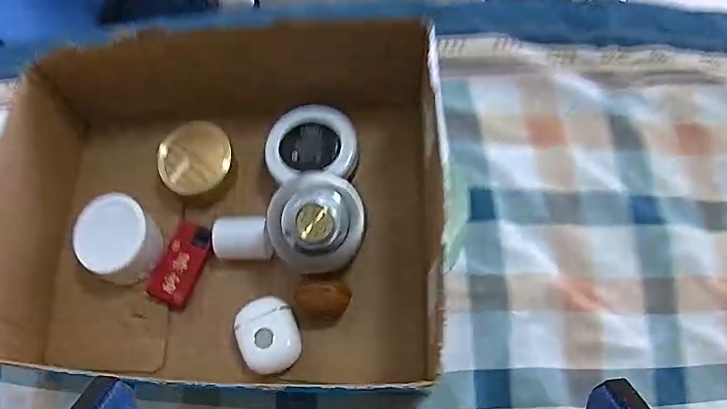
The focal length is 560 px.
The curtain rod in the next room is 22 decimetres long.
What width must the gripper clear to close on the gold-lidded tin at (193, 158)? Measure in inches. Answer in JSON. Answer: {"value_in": 2.6}
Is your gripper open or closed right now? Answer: Open
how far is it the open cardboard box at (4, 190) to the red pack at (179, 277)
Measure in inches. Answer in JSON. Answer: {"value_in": 6.5}
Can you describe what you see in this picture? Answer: An open cardboard box holding several small items, mostly white, gold, red and brown, sits on a checked cloth.
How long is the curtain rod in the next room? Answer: 22 decimetres
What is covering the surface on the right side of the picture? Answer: A checked cloth
